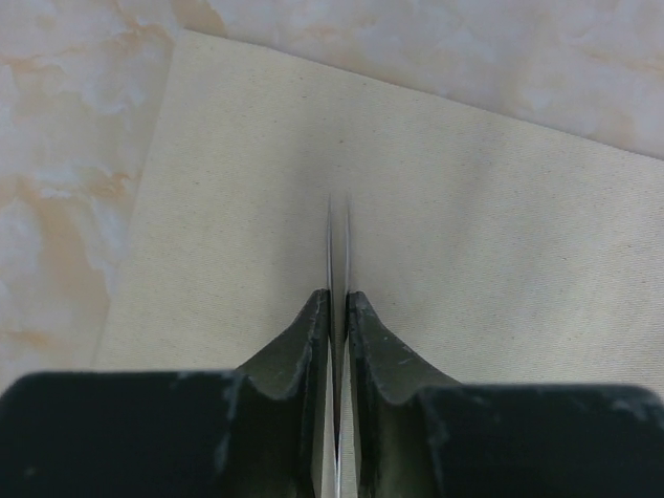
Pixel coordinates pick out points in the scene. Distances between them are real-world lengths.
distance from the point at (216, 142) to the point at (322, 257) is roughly 0.058 metres
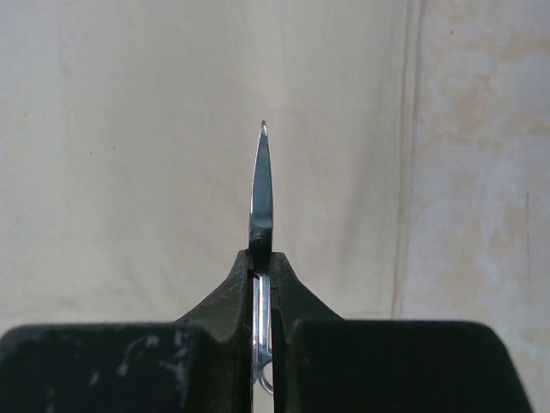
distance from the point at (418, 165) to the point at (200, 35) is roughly 0.179 metres
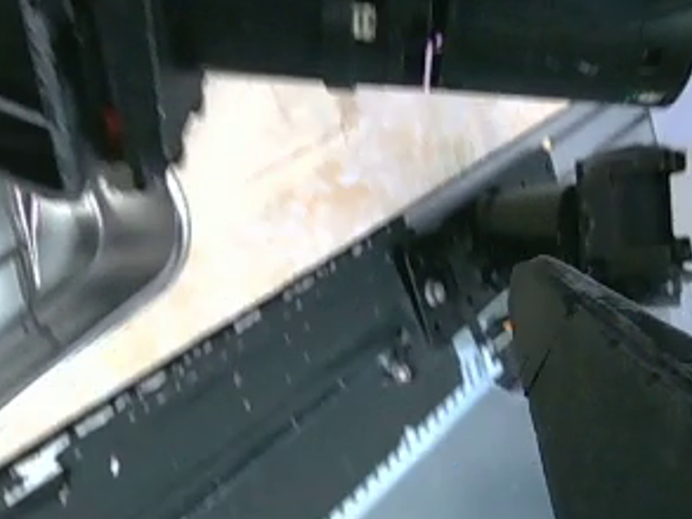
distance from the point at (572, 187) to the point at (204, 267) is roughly 0.251 metres
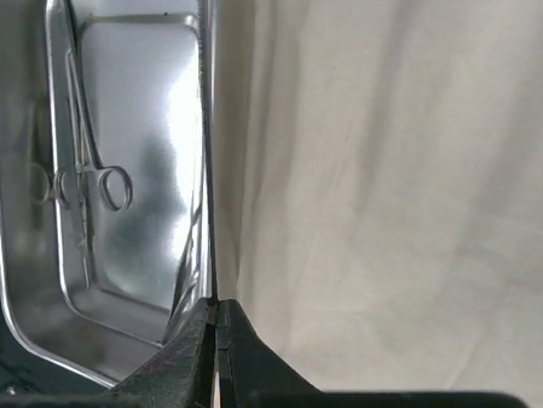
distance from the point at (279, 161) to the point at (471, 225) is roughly 0.091 metres
